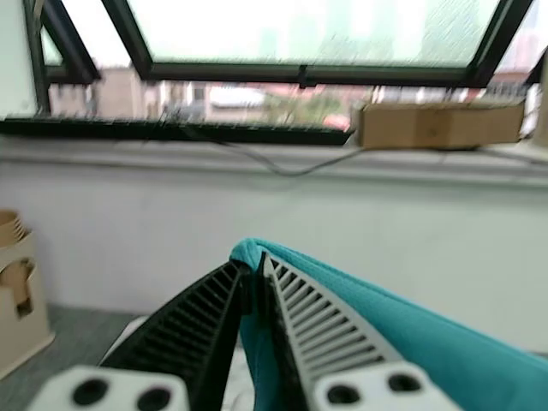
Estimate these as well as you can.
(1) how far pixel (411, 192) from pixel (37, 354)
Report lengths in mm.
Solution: Roughly 491 mm in a straight line.
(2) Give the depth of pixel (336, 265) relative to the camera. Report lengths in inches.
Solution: 20.0 in or so.
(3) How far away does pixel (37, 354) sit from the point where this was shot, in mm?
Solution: Depth: 470 mm.
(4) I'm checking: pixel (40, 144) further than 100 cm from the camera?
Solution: No
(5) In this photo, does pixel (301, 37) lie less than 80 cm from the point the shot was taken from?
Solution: Yes
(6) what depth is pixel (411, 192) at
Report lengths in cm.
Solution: About 46.7 cm.
